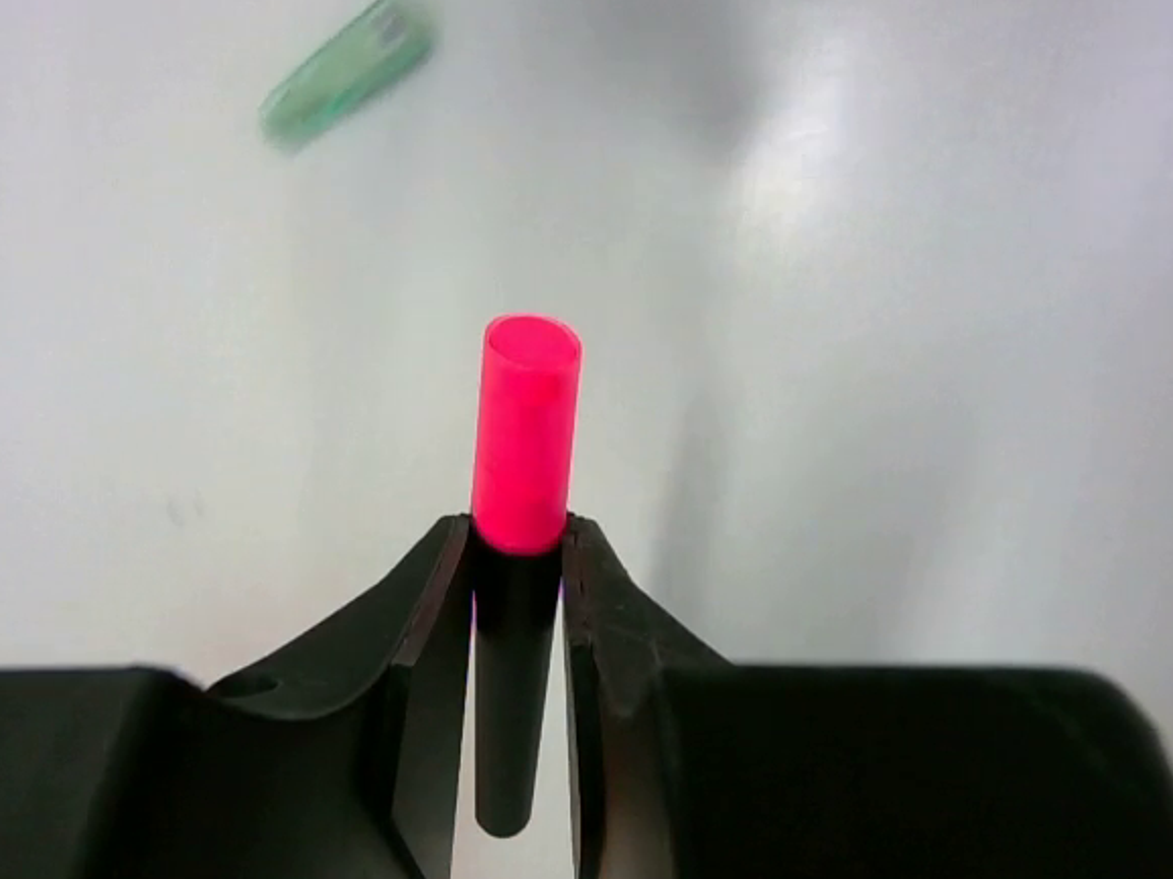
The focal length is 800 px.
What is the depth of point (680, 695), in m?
0.034
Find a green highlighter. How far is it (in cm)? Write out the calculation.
Pixel: (386, 41)
Opposite edges: (269, 139), (427, 8)
Size in pixels = √((427 - 269)² + (139 - 8)²) = 205 px
Physical size ≈ 9.1 cm
Depth = focal length · physical size / size in pixels = 800 · 9.1 / 205 = 35.5 cm
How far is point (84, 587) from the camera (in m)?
0.437
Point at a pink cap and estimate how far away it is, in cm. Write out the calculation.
Pixel: (530, 352)
Opposite edges: (477, 430), (572, 438)
Size in pixels = √((572 - 477)² + (438 - 430)²) = 95 px
Physical size ≈ 1.5 cm
Depth = focal length · physical size / size in pixels = 800 · 1.5 / 95 = 12.6 cm
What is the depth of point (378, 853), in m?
0.057
